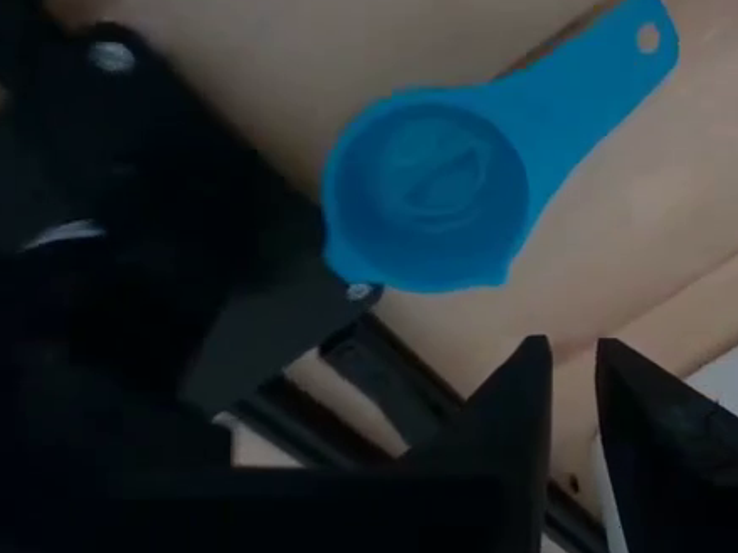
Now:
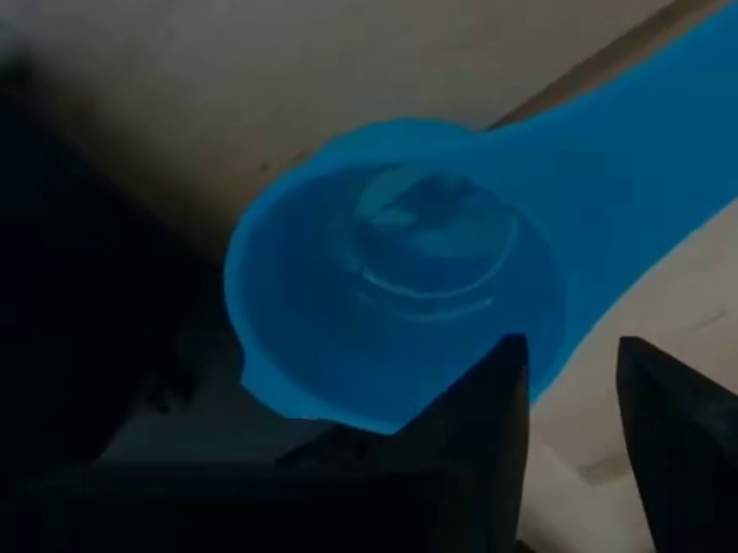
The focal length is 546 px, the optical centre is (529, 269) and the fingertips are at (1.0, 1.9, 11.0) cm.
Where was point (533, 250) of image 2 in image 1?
[503, 165]
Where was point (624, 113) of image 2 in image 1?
[555, 79]
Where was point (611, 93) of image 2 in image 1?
[547, 68]
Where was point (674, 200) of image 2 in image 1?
[585, 130]
